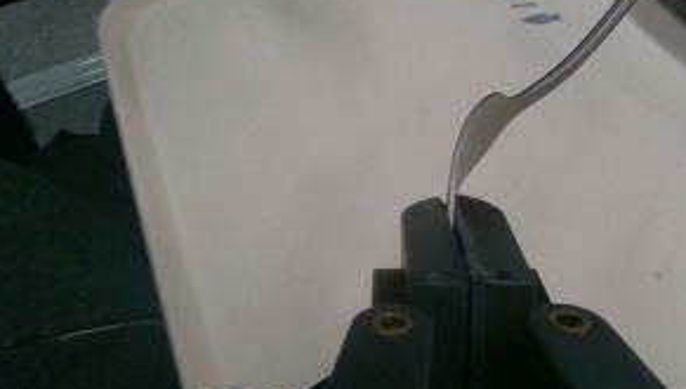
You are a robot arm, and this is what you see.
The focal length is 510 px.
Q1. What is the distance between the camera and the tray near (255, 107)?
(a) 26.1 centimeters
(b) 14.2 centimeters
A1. (a) 26.1 centimeters

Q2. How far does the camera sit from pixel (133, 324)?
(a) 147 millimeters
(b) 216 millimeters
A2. (b) 216 millimeters

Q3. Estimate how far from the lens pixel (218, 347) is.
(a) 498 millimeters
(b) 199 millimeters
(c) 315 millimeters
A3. (b) 199 millimeters

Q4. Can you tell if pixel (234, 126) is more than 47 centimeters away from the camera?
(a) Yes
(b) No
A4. (b) No

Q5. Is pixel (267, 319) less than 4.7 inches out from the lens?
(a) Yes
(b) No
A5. (b) No

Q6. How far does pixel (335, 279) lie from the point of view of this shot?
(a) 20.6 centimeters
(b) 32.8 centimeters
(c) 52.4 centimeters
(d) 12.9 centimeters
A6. (a) 20.6 centimeters

